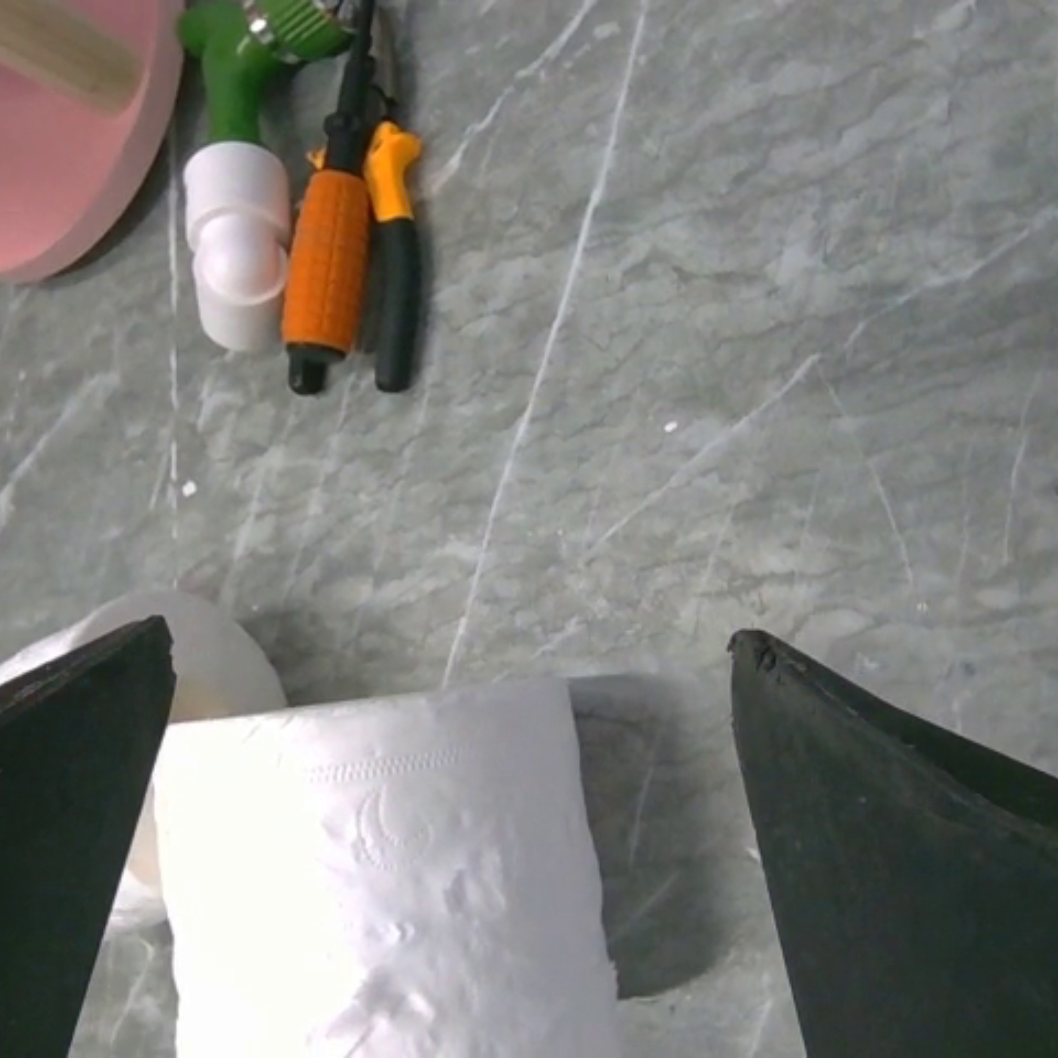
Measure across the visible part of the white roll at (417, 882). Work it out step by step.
True span ≈ 10.8 cm
Edges: (168, 904), (596, 867)
Apparent span = √((596 - 168)² + (904 - 867)²) = 430 px
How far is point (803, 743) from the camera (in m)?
0.114
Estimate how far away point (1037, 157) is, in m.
0.250
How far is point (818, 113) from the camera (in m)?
0.279
